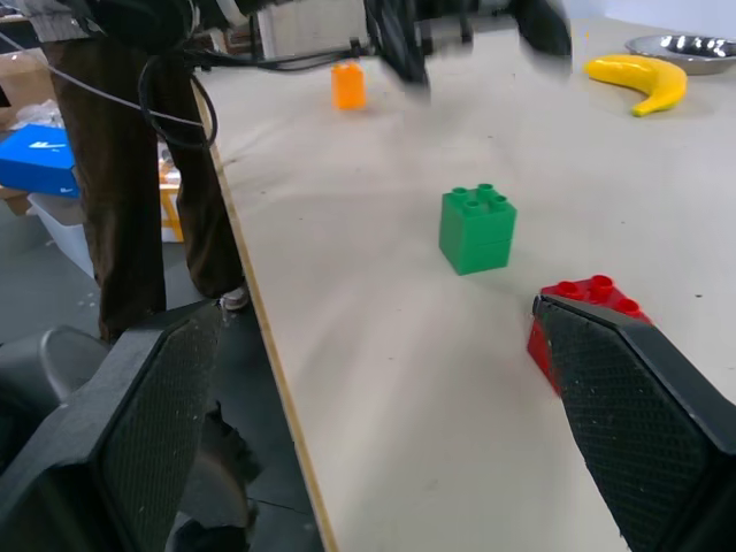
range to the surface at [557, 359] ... 9.5 cm.
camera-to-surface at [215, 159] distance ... 41.7 cm.
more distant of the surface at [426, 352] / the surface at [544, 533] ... The surface at [426, 352].
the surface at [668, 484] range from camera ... 6.2 cm.
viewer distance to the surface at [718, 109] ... 44.6 cm.
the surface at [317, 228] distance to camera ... 31.3 cm.
